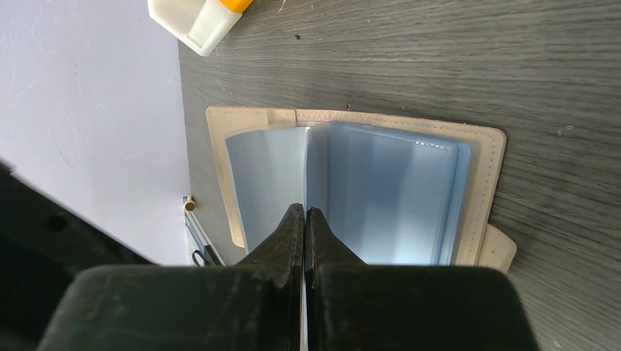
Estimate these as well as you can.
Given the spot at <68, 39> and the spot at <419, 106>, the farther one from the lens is the spot at <68, 39>.
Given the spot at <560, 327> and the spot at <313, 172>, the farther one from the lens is the spot at <313, 172>.
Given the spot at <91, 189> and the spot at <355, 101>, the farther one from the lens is the spot at <91, 189>.
